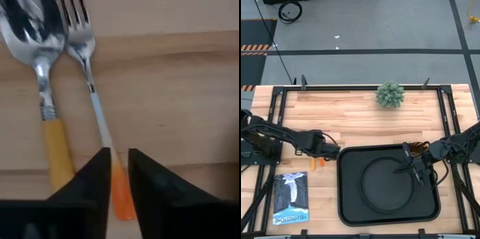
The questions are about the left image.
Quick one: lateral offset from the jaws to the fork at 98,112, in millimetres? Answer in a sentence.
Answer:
The side-to-side move that centers the gripper on the fork at 98,112 is 13 mm to the left.
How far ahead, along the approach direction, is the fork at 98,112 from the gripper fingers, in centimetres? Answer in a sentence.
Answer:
Projected onto the approach axis, the distance from the fingertips to the fork at 98,112 comes to 4.3 cm.
